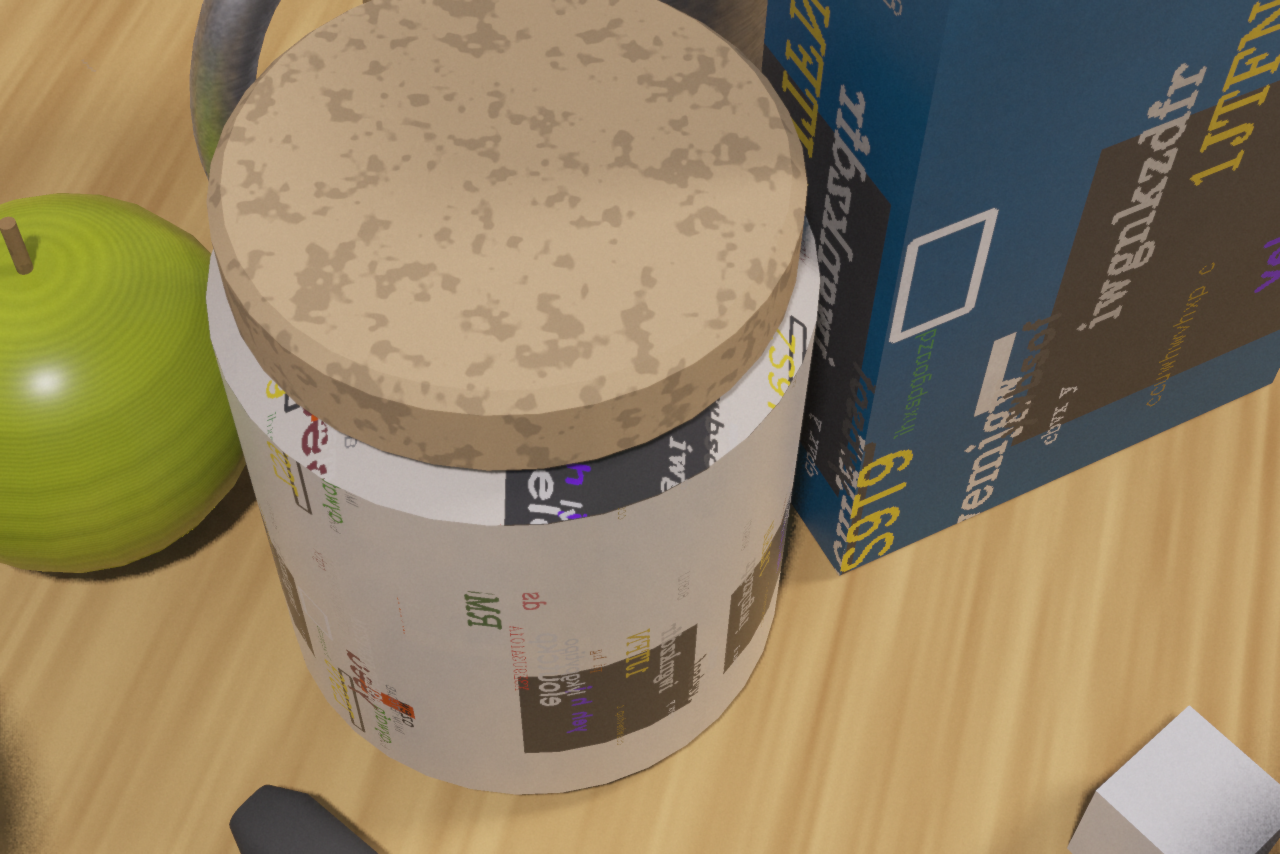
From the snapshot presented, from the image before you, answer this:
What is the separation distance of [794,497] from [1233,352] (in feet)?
0.263

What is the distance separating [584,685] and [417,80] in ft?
0.281

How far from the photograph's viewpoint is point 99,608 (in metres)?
0.308

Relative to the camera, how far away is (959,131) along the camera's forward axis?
23.0cm

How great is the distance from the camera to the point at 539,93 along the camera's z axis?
0.235 m

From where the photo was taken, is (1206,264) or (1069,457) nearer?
(1206,264)

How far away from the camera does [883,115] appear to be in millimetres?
235

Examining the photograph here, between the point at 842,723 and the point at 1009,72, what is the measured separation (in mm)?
117

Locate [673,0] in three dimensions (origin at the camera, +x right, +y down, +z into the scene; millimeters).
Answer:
(5, -64, 276)

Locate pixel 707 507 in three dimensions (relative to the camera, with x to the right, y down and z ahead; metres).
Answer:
(0.009, 0.010, 0.234)

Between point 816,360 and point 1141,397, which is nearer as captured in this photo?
point 816,360

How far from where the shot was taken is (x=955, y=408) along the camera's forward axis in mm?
286

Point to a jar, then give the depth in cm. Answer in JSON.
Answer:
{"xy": [518, 372], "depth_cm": 20.9}

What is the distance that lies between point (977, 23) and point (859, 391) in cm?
7.4

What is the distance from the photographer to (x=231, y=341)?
9.21 inches

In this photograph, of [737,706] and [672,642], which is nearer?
[672,642]

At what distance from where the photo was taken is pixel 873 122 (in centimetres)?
23.9

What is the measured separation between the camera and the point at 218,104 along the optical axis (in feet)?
0.902
